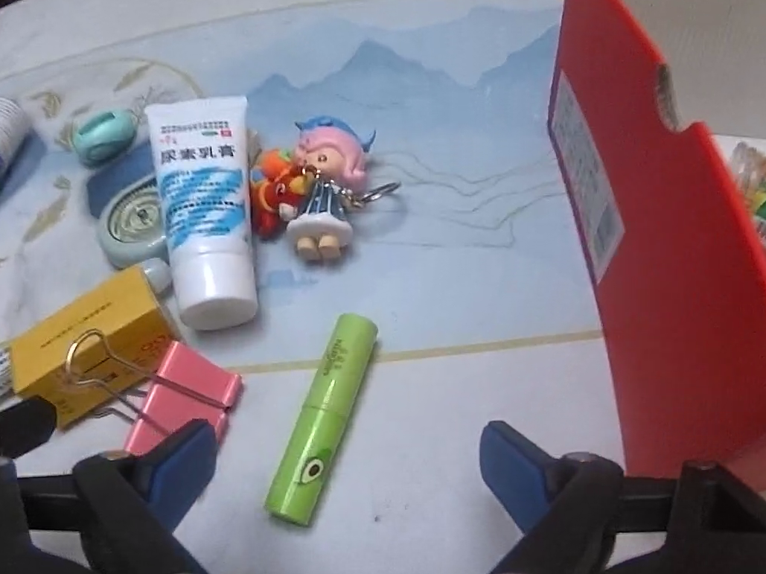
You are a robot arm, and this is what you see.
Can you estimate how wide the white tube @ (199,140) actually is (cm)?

3.7 centimetres

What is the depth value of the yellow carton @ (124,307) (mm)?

204 millimetres

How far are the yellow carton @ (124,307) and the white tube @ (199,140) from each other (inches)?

3.5 inches

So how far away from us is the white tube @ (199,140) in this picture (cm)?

24.5 centimetres

